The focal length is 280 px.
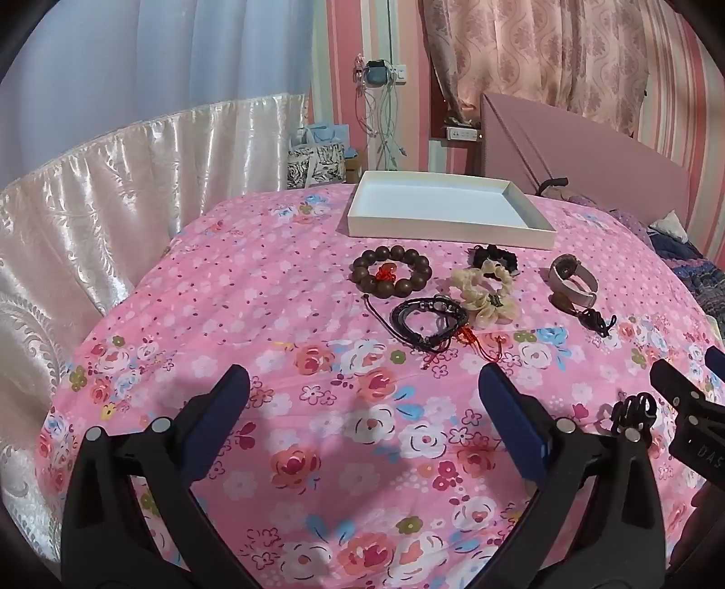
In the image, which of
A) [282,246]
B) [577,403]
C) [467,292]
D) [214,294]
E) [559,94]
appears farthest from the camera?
[559,94]

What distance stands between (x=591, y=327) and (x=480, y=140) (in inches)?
45.00

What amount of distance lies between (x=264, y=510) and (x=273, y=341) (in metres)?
0.158

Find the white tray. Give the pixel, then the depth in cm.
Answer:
(453, 226), 37.7 cm

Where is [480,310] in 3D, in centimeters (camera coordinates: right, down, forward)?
(11.7, 2.1, 26.0)

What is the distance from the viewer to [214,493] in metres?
0.139

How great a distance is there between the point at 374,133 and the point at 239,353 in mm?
1215

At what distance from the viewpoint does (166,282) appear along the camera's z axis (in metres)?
0.329

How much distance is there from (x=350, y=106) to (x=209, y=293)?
1.147 meters

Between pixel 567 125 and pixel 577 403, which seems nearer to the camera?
pixel 577 403

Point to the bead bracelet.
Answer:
[391,270]

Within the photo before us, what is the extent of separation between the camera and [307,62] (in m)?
0.936

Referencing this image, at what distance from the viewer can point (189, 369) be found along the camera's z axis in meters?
0.218

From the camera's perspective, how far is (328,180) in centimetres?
89.1

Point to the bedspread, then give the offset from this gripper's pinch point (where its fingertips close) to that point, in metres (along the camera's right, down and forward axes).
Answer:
(271, 317), offset (-0.094, -0.005, 0.152)

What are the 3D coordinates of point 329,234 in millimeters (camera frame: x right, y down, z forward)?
(-50, -83, 419)

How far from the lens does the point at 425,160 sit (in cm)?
122.2

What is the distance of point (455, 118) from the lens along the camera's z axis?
1.078m

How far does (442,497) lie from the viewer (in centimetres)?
14.0

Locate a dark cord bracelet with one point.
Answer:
(428, 324)

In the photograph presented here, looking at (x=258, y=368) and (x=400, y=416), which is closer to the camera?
(x=400, y=416)
